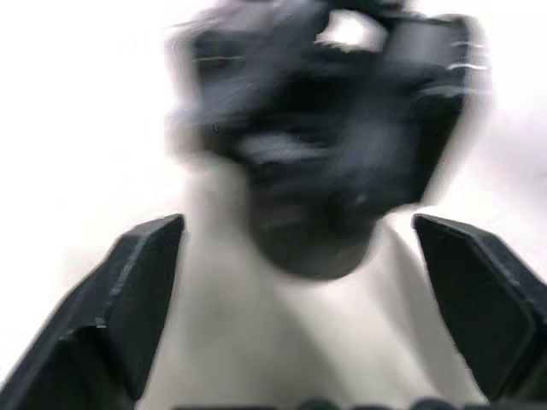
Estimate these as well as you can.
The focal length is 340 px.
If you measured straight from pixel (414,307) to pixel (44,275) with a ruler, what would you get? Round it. About 0.12 m
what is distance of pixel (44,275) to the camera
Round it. About 0.11 m
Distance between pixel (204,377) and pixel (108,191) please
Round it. About 0.08 m
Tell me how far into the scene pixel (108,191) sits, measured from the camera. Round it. About 0.13 m
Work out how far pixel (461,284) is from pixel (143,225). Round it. About 0.08 m
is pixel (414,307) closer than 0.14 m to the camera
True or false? True
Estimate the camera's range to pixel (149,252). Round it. About 0.07 m
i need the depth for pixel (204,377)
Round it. About 0.08 m
